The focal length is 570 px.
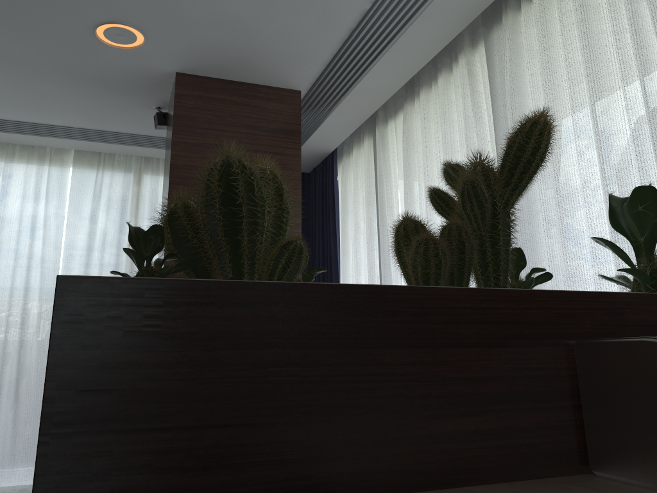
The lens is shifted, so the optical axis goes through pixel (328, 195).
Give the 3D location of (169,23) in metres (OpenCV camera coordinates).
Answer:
(-0.82, -0.89, 2.93)

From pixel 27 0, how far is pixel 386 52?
1.86 metres

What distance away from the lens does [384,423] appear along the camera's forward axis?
0.57m

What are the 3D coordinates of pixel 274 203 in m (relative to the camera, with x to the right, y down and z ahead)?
(-0.06, 0.01, 0.63)

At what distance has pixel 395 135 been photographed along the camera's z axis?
397 cm

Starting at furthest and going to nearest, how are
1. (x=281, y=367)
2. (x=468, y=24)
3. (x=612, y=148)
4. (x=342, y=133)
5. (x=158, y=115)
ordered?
(x=342, y=133), (x=158, y=115), (x=468, y=24), (x=612, y=148), (x=281, y=367)

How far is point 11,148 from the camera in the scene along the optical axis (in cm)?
455

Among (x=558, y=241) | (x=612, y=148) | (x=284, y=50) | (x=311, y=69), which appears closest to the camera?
(x=612, y=148)

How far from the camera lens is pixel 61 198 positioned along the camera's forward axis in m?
4.58

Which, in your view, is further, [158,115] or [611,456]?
[158,115]

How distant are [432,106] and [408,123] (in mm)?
236

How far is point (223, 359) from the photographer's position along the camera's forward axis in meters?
0.53

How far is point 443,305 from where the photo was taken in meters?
0.63

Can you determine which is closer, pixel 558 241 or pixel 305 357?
pixel 305 357

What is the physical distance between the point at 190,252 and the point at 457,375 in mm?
324

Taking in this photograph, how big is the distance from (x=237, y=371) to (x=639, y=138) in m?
1.94

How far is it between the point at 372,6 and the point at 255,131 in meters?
1.11

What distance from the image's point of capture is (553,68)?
2456 mm

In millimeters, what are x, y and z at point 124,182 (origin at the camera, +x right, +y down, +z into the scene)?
(-1713, -112, 4766)

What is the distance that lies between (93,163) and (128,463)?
4678 mm

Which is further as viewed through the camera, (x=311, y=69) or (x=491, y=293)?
(x=311, y=69)

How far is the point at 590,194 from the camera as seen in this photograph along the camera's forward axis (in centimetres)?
222

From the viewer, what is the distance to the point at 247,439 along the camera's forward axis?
520mm
